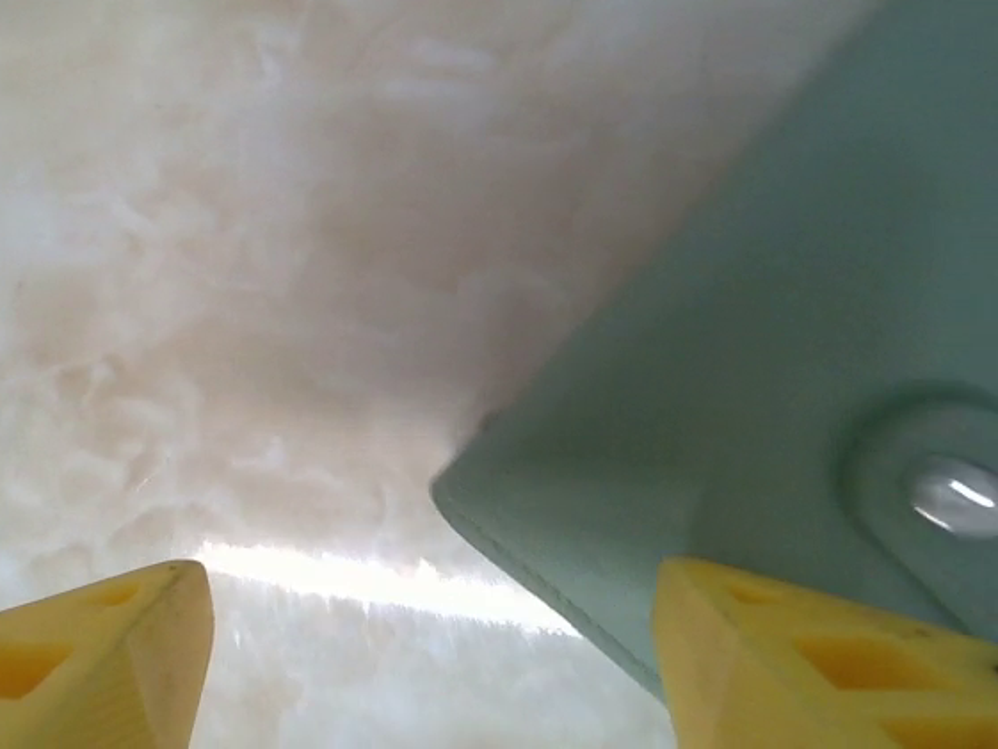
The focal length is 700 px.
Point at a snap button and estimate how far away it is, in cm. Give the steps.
Position in the image: (945, 493)
Endpoints: (954, 459), (954, 534)
Span in pixels = 534 - 459 = 75 px
True span ≈ 1.1 cm
Distance = focal length × true span / span in pixels = 700 × 1.1 / 75 = 10.3 cm
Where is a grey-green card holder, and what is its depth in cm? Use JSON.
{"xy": [751, 358], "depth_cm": 10.5}
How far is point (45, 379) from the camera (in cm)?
15.0
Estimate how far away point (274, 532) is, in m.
0.138
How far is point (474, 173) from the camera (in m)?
0.117
